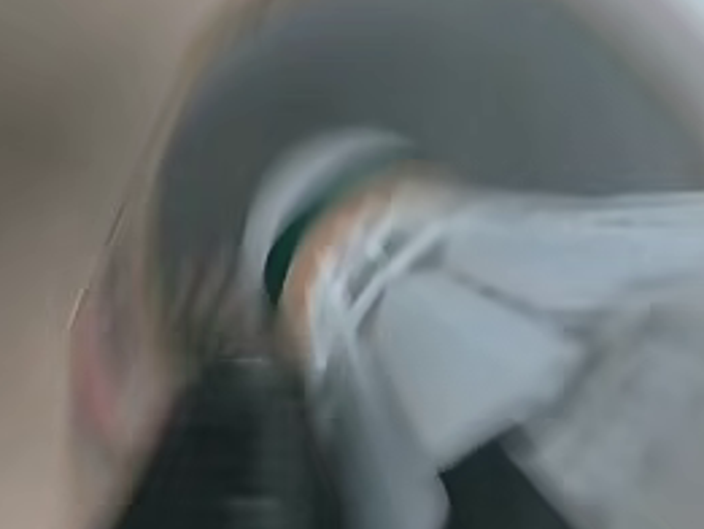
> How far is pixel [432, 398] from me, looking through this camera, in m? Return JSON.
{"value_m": 0.08}
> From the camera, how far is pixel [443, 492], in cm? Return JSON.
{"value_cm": 7}
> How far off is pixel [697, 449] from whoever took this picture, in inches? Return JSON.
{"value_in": 3}
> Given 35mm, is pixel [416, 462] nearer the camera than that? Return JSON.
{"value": false}
